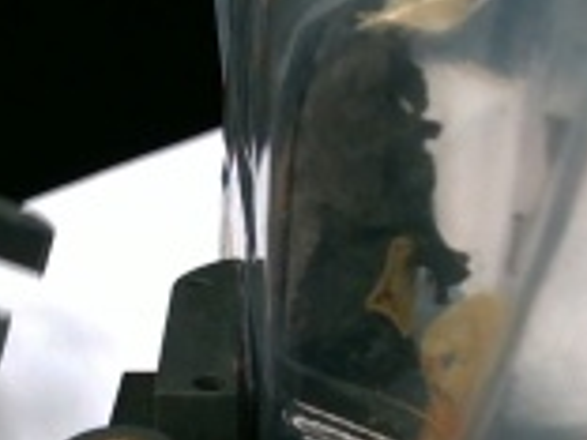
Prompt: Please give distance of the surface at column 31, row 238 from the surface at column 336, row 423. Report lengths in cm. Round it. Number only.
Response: 26

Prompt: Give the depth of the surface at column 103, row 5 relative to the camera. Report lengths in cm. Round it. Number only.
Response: 114

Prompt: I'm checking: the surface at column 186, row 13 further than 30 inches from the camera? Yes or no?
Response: yes

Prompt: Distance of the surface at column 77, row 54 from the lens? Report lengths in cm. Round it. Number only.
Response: 114

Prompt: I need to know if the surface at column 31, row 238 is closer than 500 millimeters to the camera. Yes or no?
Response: yes

